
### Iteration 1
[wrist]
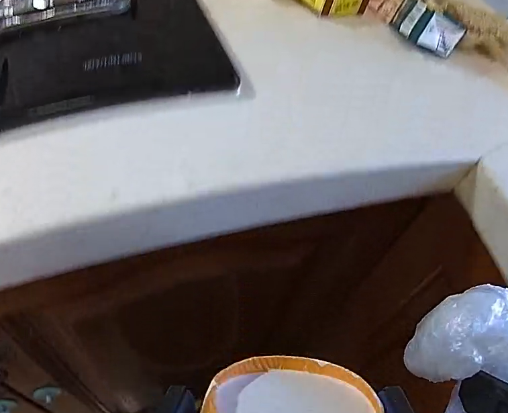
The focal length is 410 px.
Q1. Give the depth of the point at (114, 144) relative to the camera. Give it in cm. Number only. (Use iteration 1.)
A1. 21.0


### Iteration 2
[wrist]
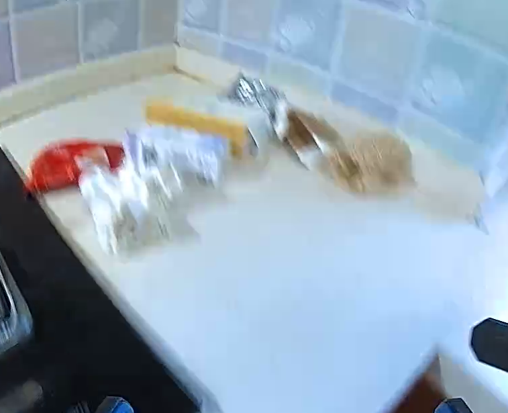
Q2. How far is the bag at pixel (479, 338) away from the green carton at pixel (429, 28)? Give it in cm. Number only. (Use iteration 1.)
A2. 29.9

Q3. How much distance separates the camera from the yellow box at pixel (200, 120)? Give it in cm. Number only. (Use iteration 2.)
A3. 42.9

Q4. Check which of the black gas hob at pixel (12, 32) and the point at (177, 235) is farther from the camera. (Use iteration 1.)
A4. black gas hob at pixel (12, 32)

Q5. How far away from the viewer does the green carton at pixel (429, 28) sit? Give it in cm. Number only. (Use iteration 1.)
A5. 32.6

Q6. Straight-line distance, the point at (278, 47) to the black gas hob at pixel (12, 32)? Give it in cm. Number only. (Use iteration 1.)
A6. 20.2

